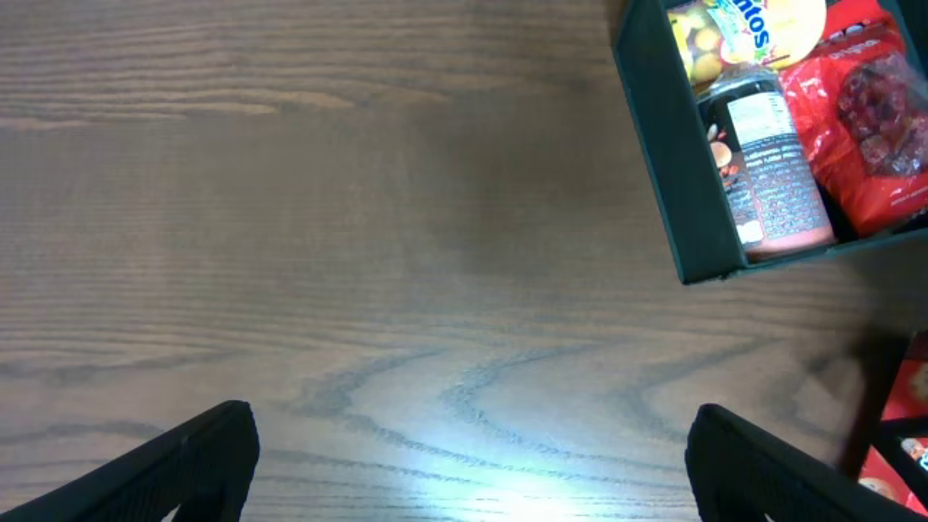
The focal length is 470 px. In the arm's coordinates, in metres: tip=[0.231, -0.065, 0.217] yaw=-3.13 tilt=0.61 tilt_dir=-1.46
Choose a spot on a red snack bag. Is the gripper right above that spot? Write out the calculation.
Red snack bag: at (856, 89)
Where the gripper would land: (487, 362)
Gap right in the image ~ 0.220 m
Gap up in the image ~ 0.165 m
Image right, in the arm's axes = (cos(yaw), sin(yaw)) = (cos(-3.13), sin(-3.13)) = (-1.000, -0.012)
Image up, in the arm's axes = (-sin(yaw), cos(yaw)) = (0.012, -1.000)
Move = gap right * image right + gap up * image up = 0.220 * (-1.000, -0.012) + 0.165 * (0.012, -1.000) = (-0.218, -0.168) m
Goal = tip + move = (0.231, -0.065) + (-0.218, -0.168) = (0.013, -0.233) m
Distance to move = sqrt((-0.218)**2 + (-0.168)**2) = 0.275 m
Lined up (within 0.02 m)? 0.275 >= 0.02, so no
